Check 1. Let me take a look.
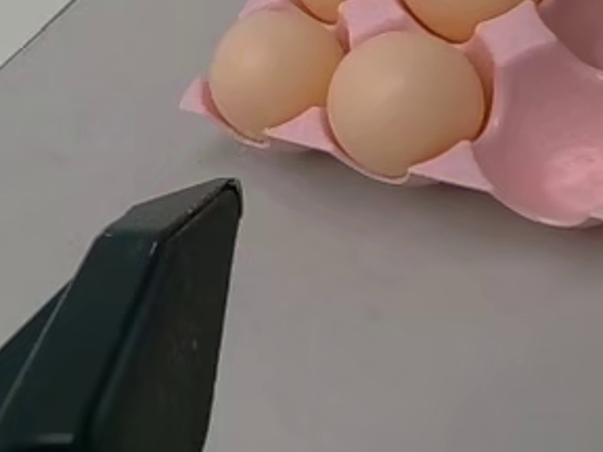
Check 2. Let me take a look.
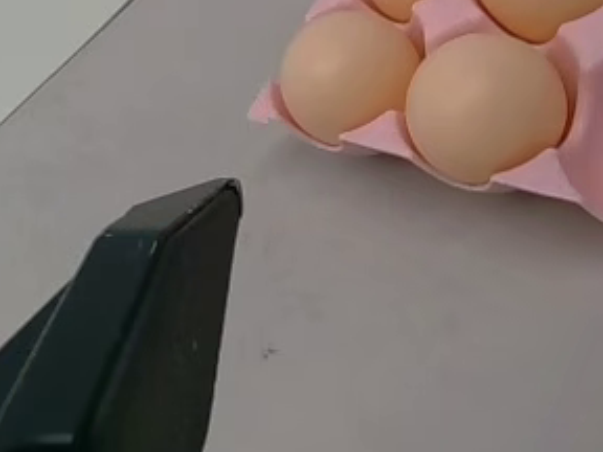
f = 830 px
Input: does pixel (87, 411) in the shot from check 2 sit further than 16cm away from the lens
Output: no
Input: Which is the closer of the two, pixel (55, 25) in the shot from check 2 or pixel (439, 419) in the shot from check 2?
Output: pixel (439, 419) in the shot from check 2
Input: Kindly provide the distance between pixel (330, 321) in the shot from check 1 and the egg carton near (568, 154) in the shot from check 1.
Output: 7.6cm
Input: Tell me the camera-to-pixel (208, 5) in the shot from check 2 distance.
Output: 32.0cm
